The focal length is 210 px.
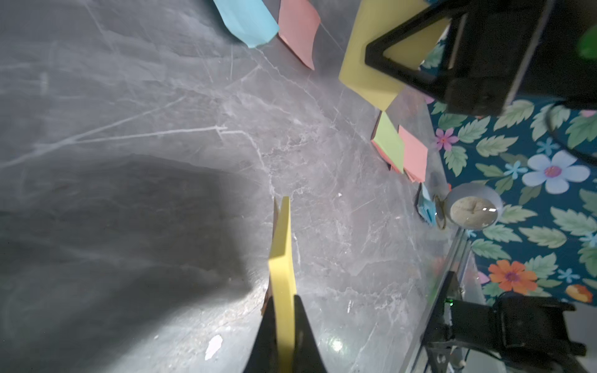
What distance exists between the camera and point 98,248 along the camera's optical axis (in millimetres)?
106

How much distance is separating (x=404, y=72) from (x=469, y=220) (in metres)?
0.41

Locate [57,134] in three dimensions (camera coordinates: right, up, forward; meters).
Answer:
(-0.114, 0.025, 0.103)

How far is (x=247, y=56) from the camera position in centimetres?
18.6

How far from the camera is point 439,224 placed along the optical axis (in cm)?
44.8

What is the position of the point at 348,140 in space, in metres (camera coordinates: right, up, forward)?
(0.077, 0.058, 0.270)

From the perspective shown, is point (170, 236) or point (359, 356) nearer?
point (170, 236)

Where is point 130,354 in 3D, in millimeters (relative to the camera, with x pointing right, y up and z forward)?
(-82, -81, 108)

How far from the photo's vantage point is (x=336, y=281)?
214mm

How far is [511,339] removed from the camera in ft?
0.92

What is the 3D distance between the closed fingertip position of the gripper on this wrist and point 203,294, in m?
0.07

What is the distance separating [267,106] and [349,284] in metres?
0.19

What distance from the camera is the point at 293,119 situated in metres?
0.21

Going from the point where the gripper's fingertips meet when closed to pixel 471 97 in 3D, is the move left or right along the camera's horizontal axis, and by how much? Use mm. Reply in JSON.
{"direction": "right", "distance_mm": 104}

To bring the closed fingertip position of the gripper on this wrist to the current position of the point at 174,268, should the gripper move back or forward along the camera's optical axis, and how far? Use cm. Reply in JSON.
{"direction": "forward", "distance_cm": 3.1}

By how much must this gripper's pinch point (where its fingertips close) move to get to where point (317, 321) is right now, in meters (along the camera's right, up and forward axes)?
(0.027, -0.064, 0.095)

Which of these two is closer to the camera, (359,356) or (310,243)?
(310,243)

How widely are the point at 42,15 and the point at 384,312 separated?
1.220ft

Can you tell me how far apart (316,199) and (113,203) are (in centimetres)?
15.9

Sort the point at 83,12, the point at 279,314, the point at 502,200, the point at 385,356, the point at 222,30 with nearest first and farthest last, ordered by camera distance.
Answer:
the point at 279,314
the point at 83,12
the point at 222,30
the point at 385,356
the point at 502,200

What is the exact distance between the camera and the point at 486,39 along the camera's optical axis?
4.12 inches

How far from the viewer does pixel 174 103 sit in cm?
14.1

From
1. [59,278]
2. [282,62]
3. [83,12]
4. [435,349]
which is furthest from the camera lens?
[435,349]

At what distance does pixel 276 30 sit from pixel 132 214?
7.91 inches

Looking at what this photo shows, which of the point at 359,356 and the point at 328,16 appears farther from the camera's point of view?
the point at 328,16

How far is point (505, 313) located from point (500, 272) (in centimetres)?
38.6

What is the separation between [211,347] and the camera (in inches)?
5.20
